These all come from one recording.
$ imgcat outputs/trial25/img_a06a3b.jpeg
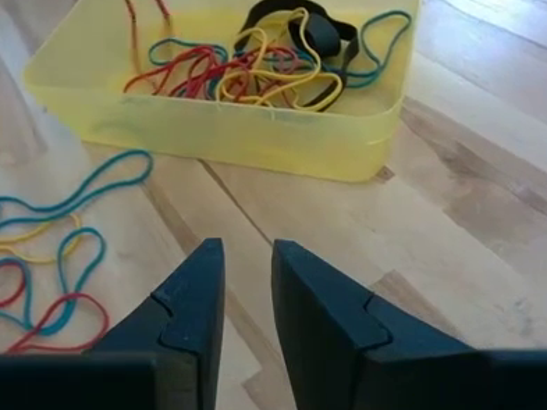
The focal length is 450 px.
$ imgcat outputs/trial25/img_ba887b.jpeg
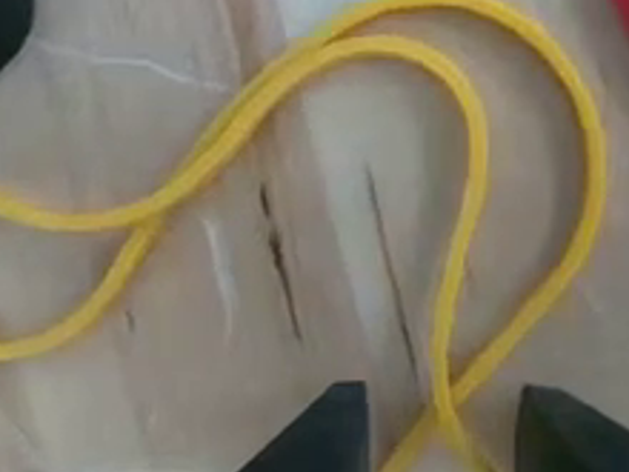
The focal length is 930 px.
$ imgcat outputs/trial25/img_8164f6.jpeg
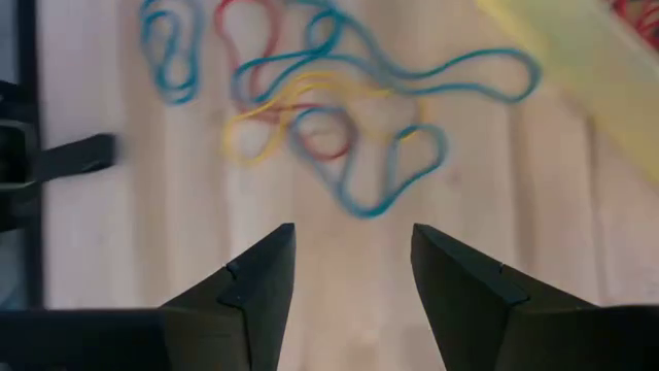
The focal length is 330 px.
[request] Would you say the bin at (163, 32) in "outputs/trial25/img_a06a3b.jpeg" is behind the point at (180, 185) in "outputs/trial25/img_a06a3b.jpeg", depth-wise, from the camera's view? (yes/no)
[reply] yes
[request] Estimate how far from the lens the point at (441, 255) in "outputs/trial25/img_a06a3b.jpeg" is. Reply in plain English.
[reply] 25.5 centimetres.
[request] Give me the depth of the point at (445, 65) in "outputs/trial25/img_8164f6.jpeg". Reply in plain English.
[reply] Close to 20.6 centimetres.
